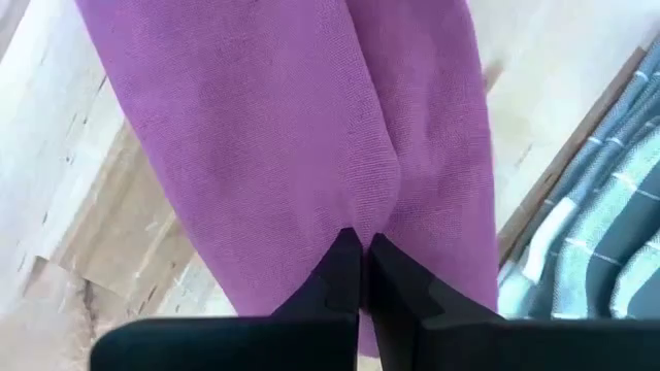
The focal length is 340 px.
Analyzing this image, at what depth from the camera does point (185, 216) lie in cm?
12.7

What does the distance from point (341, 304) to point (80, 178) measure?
0.442 ft

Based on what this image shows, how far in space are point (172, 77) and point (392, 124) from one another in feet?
0.267

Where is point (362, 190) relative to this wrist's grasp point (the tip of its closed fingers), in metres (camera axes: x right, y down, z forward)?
(0.000, -0.017, 0.006)

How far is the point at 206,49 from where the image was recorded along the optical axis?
119mm

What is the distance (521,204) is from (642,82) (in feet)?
0.242

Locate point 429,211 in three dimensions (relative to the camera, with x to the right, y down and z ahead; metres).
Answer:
(0.036, 0.009, 0.122)

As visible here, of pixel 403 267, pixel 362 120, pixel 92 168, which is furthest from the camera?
pixel 92 168

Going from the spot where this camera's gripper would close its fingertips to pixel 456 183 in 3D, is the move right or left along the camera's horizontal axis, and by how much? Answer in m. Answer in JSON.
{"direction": "right", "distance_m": 0.035}

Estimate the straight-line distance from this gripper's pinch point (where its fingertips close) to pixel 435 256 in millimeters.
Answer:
32

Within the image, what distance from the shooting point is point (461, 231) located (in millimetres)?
124

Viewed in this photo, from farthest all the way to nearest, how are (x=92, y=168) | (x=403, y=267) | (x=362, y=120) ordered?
(x=92, y=168), (x=362, y=120), (x=403, y=267)

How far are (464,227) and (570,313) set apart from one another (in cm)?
7.5

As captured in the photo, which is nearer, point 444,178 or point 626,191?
point 444,178

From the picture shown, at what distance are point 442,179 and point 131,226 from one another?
132 millimetres

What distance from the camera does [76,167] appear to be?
137 millimetres

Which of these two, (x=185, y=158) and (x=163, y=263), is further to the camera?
(x=163, y=263)

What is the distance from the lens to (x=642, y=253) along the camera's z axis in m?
0.151

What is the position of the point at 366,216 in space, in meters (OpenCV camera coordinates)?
(0.012, 0.010, 0.115)

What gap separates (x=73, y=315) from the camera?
0.491 feet

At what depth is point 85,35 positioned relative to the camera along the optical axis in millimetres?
128

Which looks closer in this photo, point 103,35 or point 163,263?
point 103,35

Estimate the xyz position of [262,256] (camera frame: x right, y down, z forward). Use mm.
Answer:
(-26, 26, 125)

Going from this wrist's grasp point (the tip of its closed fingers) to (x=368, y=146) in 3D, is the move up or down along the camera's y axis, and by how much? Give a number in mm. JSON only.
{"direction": "up", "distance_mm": 32}

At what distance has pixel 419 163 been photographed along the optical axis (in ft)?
0.396

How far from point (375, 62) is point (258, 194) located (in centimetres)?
6.5

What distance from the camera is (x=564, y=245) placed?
152 mm
